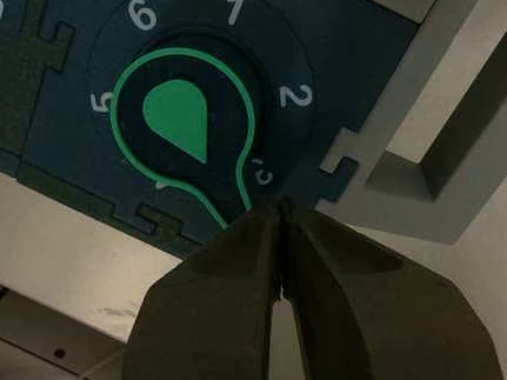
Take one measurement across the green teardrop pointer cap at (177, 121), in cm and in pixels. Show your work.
Real size ≈ 1.7 cm
Edge pixels: (145, 121), (207, 121)
Size in the image = 207 - 145 = 62 px
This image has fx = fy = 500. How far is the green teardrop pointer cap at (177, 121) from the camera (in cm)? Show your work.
Distance from the camera = focal length × real size / size in the image = 500 × 1.7 / 62 = 13.7 cm
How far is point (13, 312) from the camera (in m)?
0.481
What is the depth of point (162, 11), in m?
0.150
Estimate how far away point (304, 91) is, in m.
0.152
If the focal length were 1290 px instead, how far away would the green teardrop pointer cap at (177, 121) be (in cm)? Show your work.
Distance from the camera = focal length × real size / size in the image = 1290 × 1.7 / 62 = 35.4 cm
